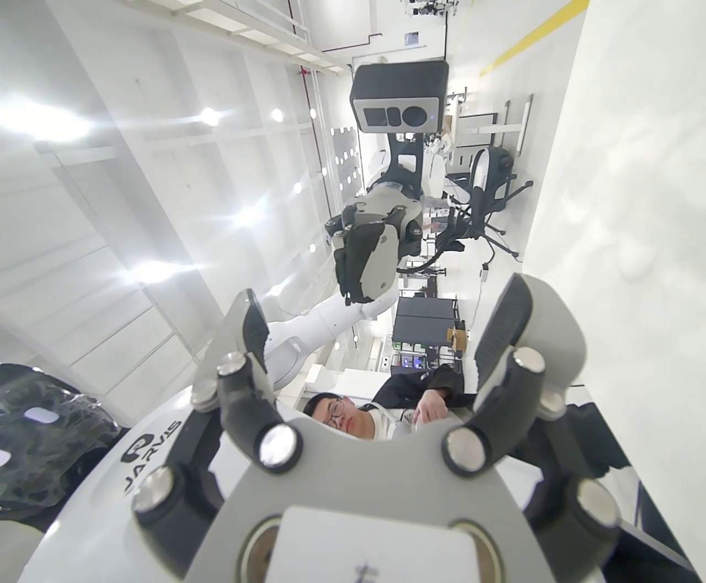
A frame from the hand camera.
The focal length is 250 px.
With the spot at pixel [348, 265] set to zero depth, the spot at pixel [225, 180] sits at three hundred seventy-nine centimetres.
